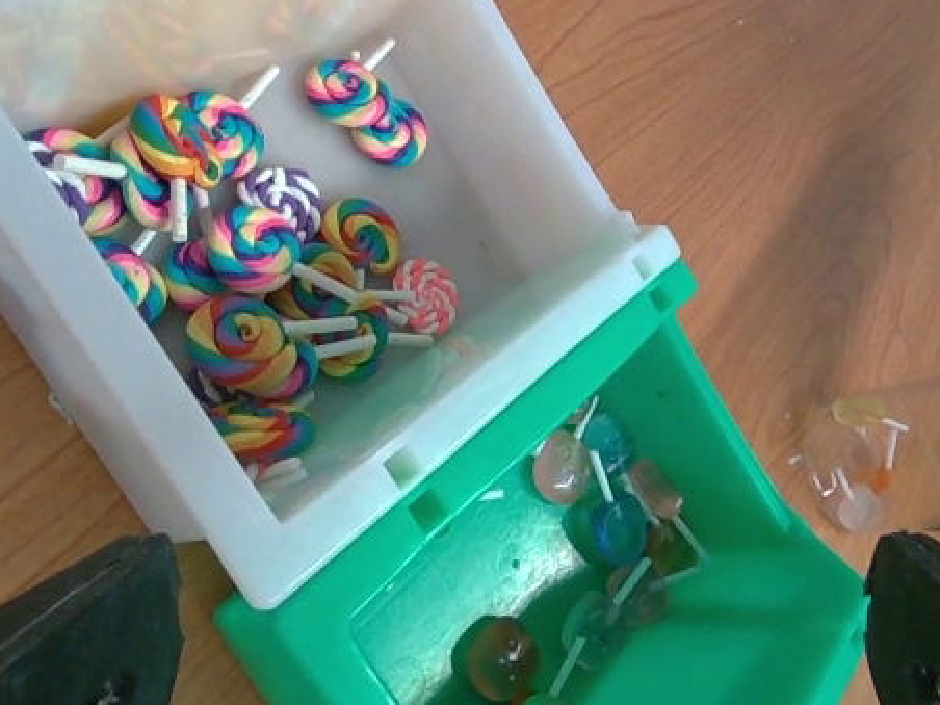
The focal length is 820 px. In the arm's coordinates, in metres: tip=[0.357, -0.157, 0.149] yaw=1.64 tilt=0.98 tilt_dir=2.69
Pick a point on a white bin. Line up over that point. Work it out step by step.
White bin: at (11, 36)
Going straight down, the gripper lands at: (318, 594)
Offset right in the picture ≈ -0.065 m
Offset up in the picture ≈ 0.097 m
Picture right, in the arm's axes = (cos(yaw), sin(yaw)) = (cos(1.64), sin(1.64)) = (-0.069, 0.998)
Picture up, in the arm's axes = (-sin(yaw), cos(yaw)) = (-0.998, -0.069)
Move = offset right × picture right + offset up × picture up = -0.065 × (-0.069, 0.998) + 0.097 × (-0.998, -0.069) = (-0.092, -0.072) m
Target = tip + move = (0.357, -0.157) + (-0.092, -0.072) = (0.265, -0.229) m
Distance to move = √((-0.092)² + (-0.072)²) = 0.117 m
Lined up already (within 0.02 m)? 0.117 ≥ 0.02, so no
